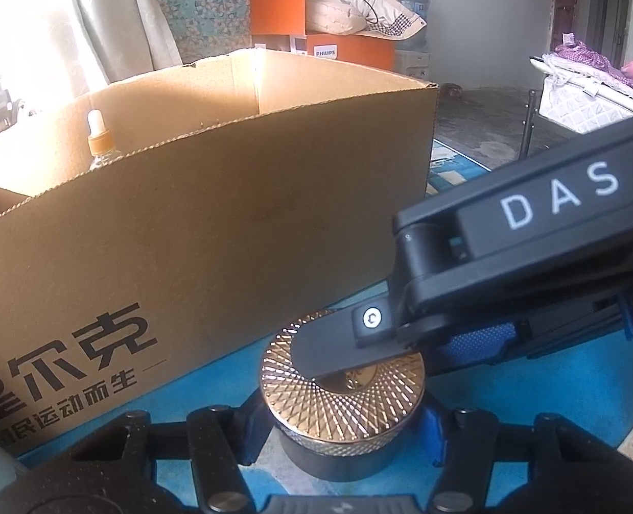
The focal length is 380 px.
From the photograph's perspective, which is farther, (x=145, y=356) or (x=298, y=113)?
(x=145, y=356)

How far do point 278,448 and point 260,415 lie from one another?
1.64 inches

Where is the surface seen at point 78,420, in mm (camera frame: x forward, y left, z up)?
(148, 120, -76)

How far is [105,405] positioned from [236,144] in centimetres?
13.5

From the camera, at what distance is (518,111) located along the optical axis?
7.389 feet

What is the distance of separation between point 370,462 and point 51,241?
5.34 inches

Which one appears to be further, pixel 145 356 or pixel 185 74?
pixel 185 74

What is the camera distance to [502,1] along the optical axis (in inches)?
89.20

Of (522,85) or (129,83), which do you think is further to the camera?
(522,85)

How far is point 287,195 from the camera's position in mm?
154

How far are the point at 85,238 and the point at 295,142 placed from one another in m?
0.084

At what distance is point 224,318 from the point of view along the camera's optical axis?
17.2 centimetres

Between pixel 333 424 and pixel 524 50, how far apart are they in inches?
144.85

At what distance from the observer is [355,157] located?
163 mm

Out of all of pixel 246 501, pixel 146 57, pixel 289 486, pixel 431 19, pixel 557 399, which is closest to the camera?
pixel 246 501

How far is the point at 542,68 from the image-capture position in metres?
1.197

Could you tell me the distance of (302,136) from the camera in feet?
0.468

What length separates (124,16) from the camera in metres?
0.933

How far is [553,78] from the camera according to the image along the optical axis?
1.172 metres

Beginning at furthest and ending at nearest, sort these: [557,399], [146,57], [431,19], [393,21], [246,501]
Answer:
[431,19] > [393,21] > [146,57] > [557,399] > [246,501]

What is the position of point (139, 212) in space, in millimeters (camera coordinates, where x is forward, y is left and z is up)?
(122, 61, 17)

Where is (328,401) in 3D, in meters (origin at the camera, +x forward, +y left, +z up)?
(0.110, -0.003, -0.044)

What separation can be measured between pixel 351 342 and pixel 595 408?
0.497 feet
